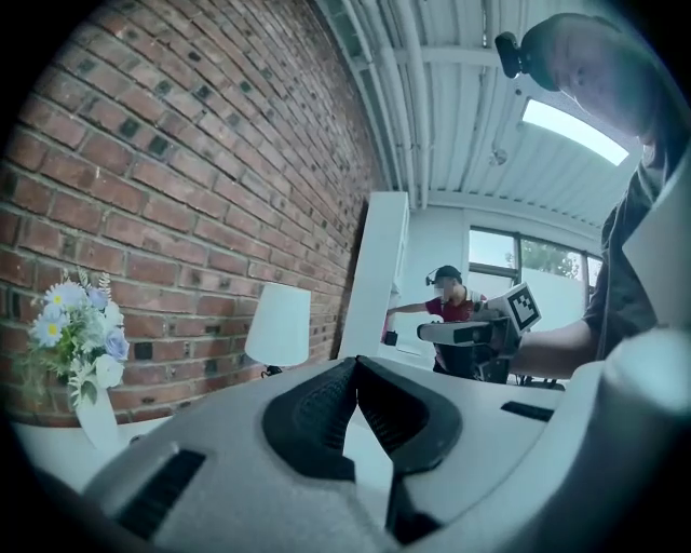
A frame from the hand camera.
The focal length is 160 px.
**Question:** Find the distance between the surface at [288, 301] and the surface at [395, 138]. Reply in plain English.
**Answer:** The direct distance between the surface at [288, 301] and the surface at [395, 138] works out to 162.3cm.

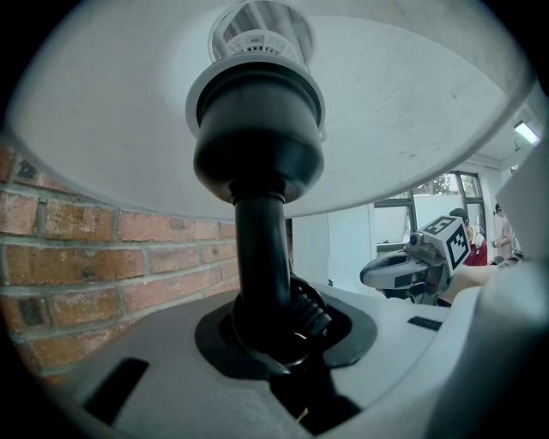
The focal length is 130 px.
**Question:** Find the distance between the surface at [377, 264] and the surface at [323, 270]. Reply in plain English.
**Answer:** The direct distance between the surface at [377, 264] and the surface at [323, 270] works out to 69.2cm.

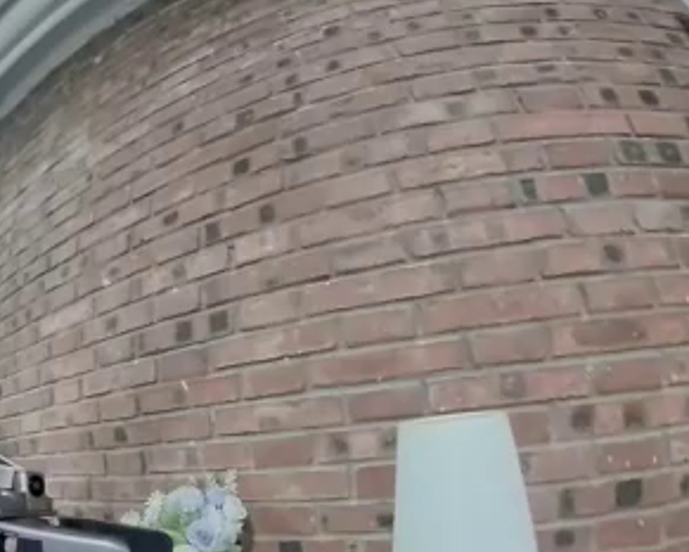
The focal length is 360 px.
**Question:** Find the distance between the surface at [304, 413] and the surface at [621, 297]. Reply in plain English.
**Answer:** The direct distance between the surface at [304, 413] and the surface at [621, 297] works out to 52.2cm.

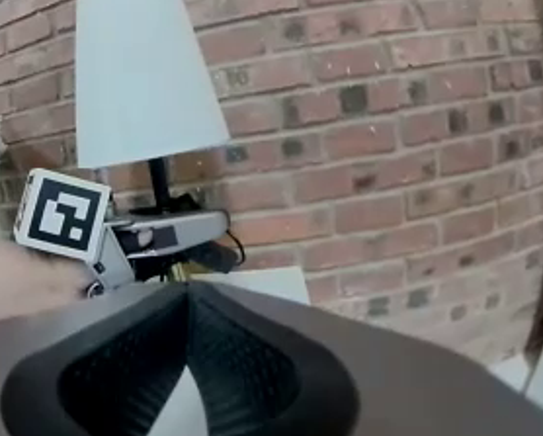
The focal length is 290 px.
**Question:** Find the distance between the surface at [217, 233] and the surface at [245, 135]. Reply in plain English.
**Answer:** The direct distance between the surface at [217, 233] and the surface at [245, 135] works out to 19.1cm.

